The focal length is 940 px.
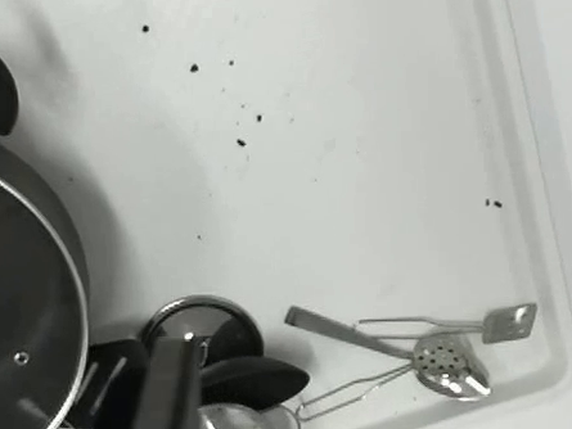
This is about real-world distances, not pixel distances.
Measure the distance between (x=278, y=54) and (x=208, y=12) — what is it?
58mm

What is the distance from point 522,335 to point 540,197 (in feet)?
0.399

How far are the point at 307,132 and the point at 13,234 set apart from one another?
0.741 feet

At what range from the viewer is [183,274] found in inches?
28.66

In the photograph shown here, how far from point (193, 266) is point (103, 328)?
0.283 feet

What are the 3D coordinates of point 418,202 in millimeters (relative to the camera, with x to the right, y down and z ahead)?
(103, -9, 735)

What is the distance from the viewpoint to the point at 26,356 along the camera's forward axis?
2.207 ft

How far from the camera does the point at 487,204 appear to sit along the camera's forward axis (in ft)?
2.437

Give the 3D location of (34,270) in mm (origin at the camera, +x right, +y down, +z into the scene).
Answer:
(-175, 39, 652)

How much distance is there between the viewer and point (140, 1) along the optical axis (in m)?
0.670

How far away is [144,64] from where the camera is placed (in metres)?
0.682

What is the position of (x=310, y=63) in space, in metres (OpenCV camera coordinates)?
(0.018, -0.110, 0.696)

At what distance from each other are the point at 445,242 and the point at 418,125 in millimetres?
97

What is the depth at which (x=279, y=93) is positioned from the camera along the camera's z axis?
69.9cm

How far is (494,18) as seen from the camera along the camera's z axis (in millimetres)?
681

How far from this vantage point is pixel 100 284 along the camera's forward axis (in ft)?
2.368

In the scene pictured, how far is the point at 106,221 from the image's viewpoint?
70.9 centimetres

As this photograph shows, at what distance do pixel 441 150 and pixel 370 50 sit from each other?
0.313 ft
